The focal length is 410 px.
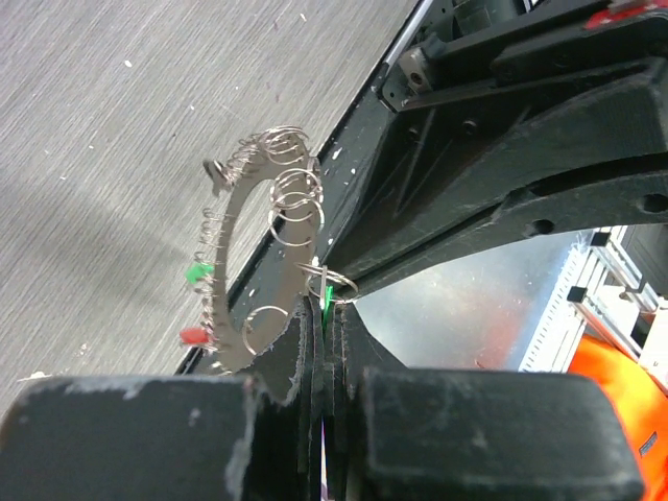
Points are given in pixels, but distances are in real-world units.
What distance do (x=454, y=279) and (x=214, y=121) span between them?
368mm

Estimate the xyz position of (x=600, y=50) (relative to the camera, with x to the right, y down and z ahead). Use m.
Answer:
(0.072, -0.055, 0.110)

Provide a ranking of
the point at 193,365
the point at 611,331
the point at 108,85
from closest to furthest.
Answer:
1. the point at 108,85
2. the point at 193,365
3. the point at 611,331

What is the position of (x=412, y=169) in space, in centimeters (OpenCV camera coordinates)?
(3.0, -3.2, 15.7)

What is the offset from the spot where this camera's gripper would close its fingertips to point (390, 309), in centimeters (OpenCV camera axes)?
(7.4, 5.3, 36.8)

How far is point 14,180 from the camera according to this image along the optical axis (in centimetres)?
32.3

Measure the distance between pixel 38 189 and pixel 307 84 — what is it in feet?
0.89

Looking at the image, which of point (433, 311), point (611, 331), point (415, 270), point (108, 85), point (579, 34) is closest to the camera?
point (579, 34)

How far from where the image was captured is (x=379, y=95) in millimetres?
484

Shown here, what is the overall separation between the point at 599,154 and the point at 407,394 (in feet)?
0.38

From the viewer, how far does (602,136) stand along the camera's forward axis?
11.1 centimetres

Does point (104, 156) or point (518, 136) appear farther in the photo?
point (104, 156)

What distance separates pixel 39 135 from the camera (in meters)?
0.33

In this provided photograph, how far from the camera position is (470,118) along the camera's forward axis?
5.82 inches

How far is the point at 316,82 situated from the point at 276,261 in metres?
0.20

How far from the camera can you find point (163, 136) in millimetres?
375

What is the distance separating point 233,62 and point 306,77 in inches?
3.13

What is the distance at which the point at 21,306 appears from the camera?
33.2 centimetres

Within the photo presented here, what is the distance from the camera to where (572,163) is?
120mm

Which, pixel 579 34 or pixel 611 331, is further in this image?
pixel 611 331

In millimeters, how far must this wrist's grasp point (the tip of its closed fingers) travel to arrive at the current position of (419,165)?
63

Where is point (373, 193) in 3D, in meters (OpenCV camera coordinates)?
(0.016, -0.025, 0.171)

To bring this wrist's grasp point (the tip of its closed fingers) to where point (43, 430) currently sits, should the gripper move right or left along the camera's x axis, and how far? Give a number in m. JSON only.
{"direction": "left", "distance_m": 0.019}

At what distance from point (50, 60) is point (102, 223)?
0.14m

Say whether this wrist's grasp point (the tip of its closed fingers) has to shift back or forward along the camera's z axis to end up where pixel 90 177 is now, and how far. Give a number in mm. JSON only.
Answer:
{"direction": "forward", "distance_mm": 199}

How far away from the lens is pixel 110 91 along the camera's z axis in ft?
1.15

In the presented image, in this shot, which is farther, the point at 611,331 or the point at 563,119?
the point at 611,331
